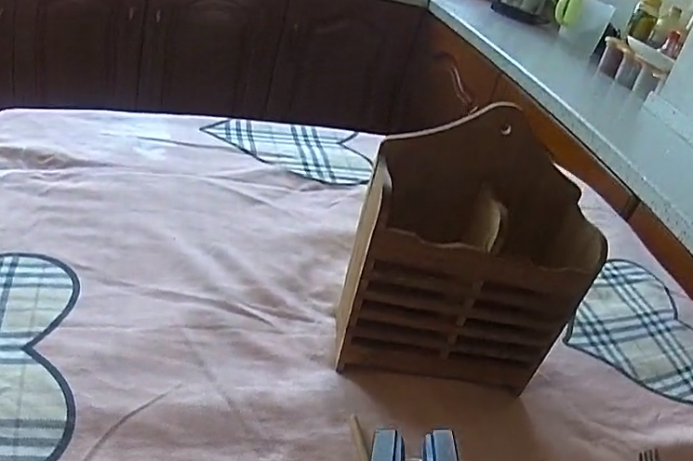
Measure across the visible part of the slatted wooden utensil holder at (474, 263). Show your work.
True size ≈ 20.1 cm
Opposite edges: (459, 378), (496, 104)
Size in the image = sqrt((496 - 459)^2 + (378 - 104)^2) = 276 px
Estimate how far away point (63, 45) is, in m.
1.177
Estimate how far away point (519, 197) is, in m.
0.405
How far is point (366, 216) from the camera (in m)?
0.383
